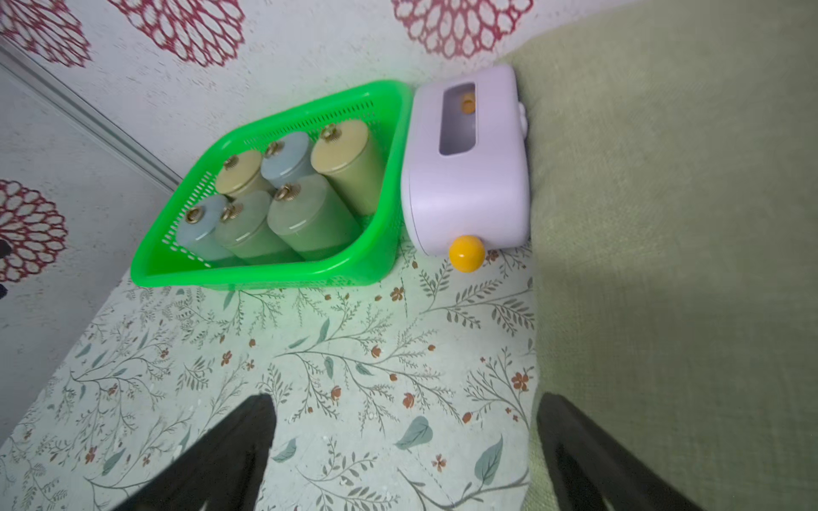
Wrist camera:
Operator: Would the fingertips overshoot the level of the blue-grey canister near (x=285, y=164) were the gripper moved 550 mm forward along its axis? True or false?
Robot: True
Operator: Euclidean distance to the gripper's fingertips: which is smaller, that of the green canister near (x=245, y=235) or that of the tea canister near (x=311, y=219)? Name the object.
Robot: The tea canister
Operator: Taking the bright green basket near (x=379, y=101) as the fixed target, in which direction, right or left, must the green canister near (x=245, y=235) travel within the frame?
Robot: Right
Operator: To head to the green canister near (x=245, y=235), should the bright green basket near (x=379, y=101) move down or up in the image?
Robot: Down
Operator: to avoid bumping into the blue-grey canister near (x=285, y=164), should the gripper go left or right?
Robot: Right
